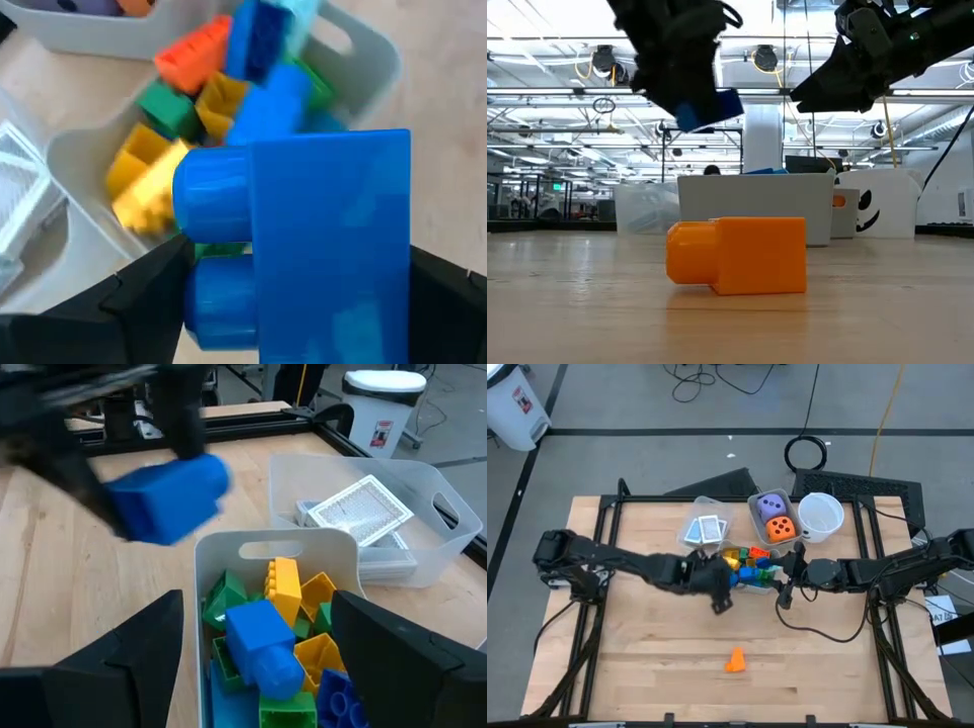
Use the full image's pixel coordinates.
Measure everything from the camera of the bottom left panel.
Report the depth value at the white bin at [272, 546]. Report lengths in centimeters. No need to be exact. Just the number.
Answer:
29
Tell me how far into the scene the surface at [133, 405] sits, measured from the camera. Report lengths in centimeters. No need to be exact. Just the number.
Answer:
52
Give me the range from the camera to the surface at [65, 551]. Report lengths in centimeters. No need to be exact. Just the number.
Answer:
36
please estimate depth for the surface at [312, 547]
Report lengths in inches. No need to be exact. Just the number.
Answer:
11
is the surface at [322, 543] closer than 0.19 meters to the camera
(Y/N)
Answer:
N
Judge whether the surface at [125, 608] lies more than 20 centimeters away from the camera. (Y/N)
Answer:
Y
